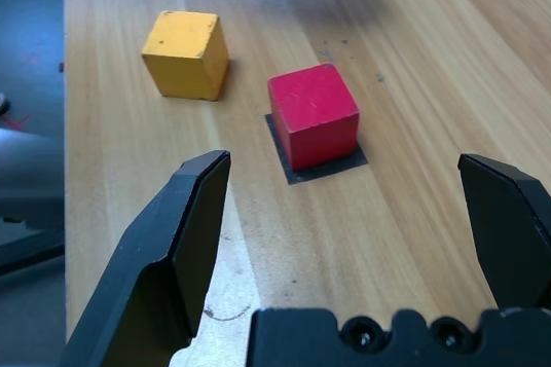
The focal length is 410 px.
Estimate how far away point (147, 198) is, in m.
0.228
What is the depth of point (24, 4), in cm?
146.3
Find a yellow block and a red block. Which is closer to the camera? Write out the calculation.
Yellow block: at (185, 51), depth: about 23.9 cm
Red block: at (315, 113), depth: about 21.2 cm
Compare the depths: 21.2 < 23.9
Closer: red block
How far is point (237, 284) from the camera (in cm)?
20.2
